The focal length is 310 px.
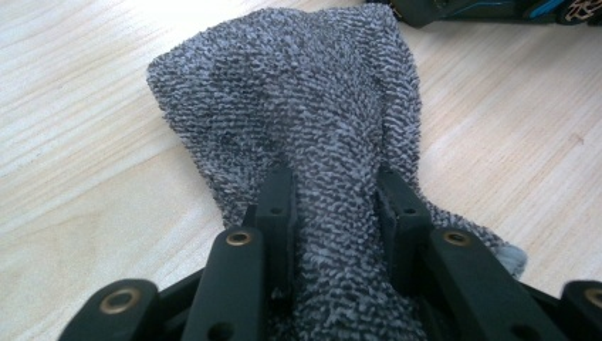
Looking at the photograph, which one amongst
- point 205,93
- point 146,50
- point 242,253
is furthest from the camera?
point 146,50

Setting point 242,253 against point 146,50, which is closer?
point 242,253

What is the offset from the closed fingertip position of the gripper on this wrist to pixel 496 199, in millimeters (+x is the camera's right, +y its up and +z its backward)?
(68, -4, -8)

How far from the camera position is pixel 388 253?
72 mm

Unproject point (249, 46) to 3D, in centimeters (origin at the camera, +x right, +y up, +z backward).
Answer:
(-1.6, 3.8, -9.4)

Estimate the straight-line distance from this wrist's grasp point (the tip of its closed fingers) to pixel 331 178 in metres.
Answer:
0.033

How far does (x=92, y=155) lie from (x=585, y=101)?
0.220 meters

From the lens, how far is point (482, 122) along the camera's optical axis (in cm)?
13.6

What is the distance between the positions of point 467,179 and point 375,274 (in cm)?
7.7

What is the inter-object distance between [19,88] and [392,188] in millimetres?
171

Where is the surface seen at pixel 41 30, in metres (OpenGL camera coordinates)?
(-0.132, 0.072, -0.156)

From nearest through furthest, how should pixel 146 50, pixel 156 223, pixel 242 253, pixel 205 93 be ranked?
1. pixel 242 253
2. pixel 205 93
3. pixel 156 223
4. pixel 146 50

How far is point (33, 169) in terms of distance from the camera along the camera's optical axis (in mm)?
124

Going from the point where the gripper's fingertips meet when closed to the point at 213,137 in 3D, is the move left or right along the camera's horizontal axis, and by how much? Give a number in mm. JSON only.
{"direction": "left", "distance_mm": 37}

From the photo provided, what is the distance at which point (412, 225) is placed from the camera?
0.068 m

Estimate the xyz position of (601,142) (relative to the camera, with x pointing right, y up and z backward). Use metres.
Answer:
(0.130, 0.012, -0.132)

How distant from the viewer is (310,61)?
0.094 metres

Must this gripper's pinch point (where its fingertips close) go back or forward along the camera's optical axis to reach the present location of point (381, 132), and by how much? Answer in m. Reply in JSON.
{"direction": "back", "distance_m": 0.018}

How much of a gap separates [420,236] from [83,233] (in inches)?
4.63

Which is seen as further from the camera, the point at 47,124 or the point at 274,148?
the point at 47,124

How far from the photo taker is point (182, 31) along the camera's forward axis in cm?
15.7

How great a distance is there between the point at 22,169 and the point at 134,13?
0.095 m

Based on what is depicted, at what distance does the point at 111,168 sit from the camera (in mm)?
125

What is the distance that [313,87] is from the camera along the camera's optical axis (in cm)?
9.2

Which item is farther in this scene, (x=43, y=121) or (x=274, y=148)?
(x=43, y=121)

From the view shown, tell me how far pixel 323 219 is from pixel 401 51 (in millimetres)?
63

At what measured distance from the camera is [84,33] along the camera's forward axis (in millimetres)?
156
